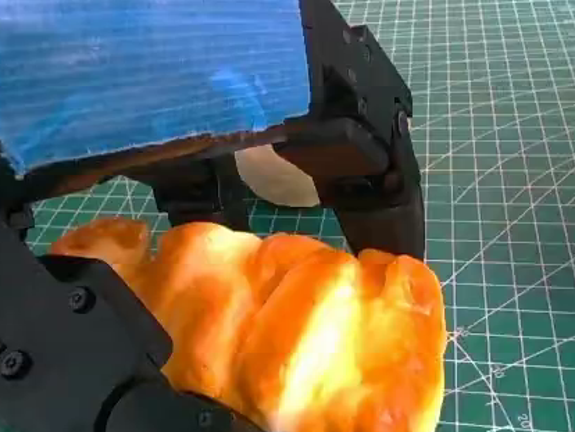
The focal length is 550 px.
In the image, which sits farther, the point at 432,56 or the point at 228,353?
the point at 432,56

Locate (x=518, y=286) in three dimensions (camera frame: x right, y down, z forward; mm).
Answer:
(74, 23, 171)

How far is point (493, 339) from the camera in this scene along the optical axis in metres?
0.16

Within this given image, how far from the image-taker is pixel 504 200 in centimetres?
19.9

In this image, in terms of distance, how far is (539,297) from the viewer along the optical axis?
167 mm

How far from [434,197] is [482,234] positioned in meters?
0.03

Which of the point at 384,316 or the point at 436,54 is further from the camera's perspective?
the point at 436,54

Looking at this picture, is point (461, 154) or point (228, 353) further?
point (461, 154)

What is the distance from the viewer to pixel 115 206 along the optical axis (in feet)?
0.76

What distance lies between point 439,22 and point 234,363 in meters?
0.26

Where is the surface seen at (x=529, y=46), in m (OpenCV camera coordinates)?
(0.125, -0.087, 0.275)

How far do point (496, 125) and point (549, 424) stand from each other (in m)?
0.13

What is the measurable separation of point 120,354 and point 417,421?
6.0 centimetres

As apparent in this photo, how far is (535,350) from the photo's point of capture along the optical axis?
154mm

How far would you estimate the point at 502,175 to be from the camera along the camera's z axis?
0.21 m

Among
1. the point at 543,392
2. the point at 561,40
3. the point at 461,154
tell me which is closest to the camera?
the point at 543,392

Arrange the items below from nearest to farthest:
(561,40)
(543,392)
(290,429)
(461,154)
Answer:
(290,429) < (543,392) < (461,154) < (561,40)

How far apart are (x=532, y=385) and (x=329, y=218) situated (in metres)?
0.09

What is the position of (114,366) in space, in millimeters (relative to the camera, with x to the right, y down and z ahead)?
(-26, 22, 82)

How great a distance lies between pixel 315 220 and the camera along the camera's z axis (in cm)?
20.7

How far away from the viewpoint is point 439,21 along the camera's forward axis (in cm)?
30.8

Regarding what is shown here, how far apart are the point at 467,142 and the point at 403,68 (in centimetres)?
6.8

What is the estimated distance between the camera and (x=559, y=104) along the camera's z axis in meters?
0.23
